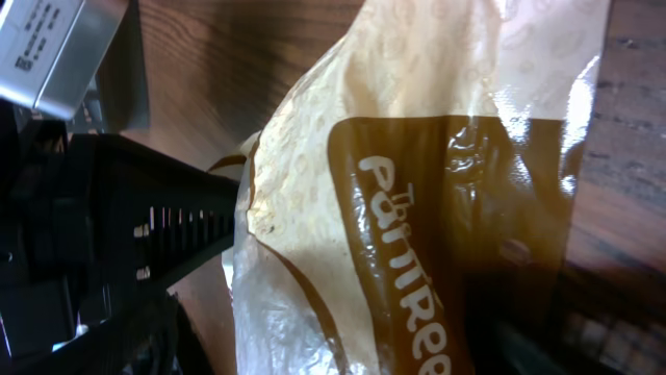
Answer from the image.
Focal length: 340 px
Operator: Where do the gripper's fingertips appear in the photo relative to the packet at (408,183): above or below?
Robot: Below.
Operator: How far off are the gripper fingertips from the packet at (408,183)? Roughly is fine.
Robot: 0.04 m.
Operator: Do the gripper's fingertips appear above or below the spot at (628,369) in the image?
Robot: Above.
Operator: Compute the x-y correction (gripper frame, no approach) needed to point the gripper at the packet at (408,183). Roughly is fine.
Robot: 0.02 m to the right, then 0.04 m up.
